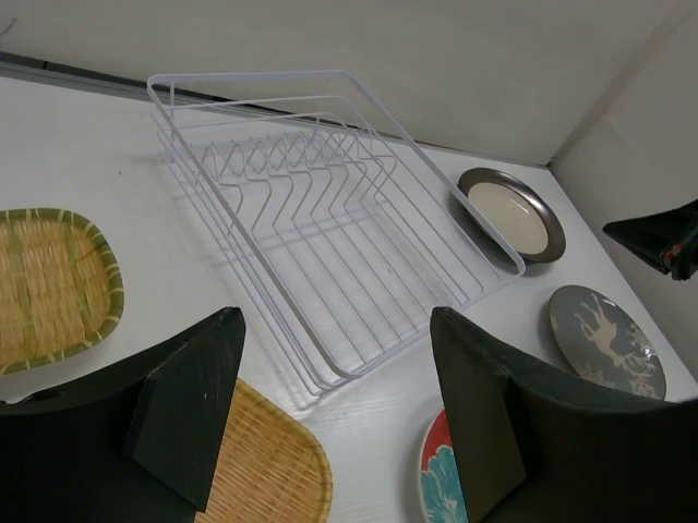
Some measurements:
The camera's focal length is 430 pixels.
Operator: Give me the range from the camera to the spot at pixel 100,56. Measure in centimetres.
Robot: 59.7
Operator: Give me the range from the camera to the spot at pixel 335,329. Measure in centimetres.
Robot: 50.1
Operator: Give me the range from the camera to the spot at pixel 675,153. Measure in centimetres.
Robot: 78.9
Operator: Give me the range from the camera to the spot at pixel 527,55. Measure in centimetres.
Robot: 77.2
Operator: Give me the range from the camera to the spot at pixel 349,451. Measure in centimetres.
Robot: 42.1
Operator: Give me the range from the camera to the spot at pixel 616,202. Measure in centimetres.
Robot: 88.9
